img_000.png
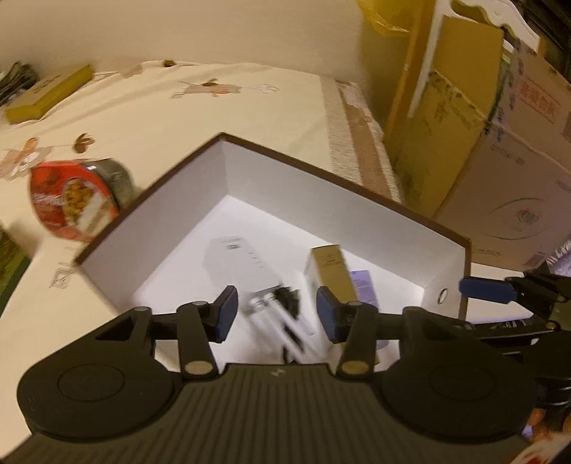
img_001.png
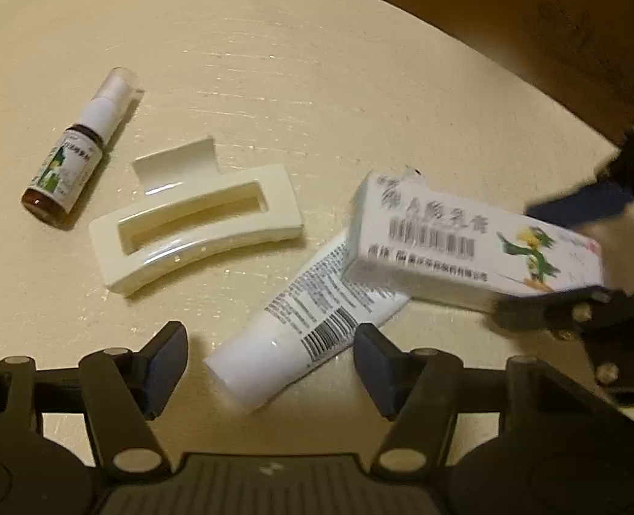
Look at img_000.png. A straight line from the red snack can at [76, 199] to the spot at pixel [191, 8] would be 78.5 centimeters long.
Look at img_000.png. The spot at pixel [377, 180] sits 46.1 centimeters from the camera.
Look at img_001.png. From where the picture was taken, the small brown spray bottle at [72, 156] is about 18.3 centimeters away.
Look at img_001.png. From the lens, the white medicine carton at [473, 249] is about 17.3 centimeters away.
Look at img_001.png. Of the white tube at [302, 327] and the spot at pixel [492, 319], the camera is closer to the white tube at [302, 327].
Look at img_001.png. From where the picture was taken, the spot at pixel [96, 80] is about 22.5 centimeters away.
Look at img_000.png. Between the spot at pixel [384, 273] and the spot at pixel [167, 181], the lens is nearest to the spot at pixel [167, 181].
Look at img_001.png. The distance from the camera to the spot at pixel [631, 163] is 15.1 centimeters.
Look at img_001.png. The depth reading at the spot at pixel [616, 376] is 11.9 centimeters.
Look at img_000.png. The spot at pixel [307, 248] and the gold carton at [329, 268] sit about 8.7 centimeters from each other.
